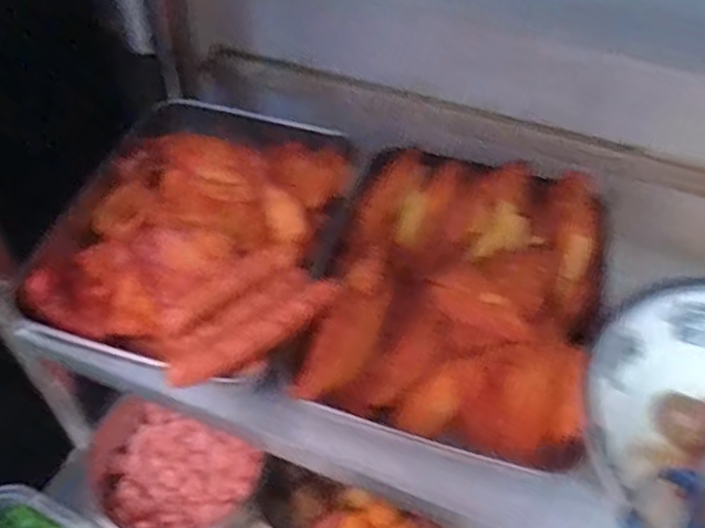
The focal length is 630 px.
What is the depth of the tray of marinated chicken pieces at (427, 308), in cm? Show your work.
Edge pixels: (506, 164), (429, 438)
Physical size ≈ 20.0 cm
Size in pixels = sqrt((506 - 429)^2 + (438 - 164)^2) = 285 px
Distance = focal length * physical size / size in pixels = 630 * 20.0 / 285 = 44.2 cm
